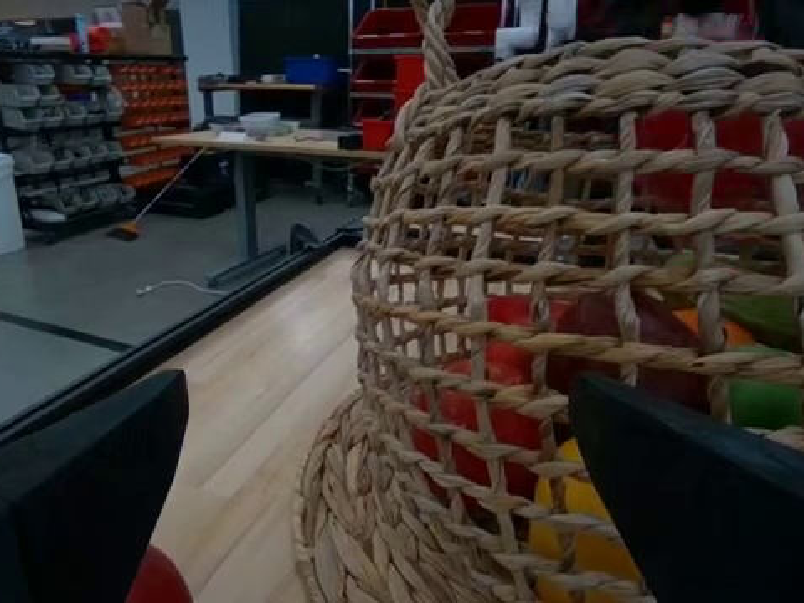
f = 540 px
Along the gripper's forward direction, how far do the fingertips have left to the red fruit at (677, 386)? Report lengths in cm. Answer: ~5.9 centimetres
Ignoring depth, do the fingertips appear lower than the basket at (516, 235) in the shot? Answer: yes
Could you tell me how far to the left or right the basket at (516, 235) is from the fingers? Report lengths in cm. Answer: right: 5.6 centimetres
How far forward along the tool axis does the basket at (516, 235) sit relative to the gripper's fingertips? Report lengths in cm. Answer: ~10.6 centimetres
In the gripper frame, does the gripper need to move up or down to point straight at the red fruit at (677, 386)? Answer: down
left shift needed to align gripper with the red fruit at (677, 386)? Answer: no
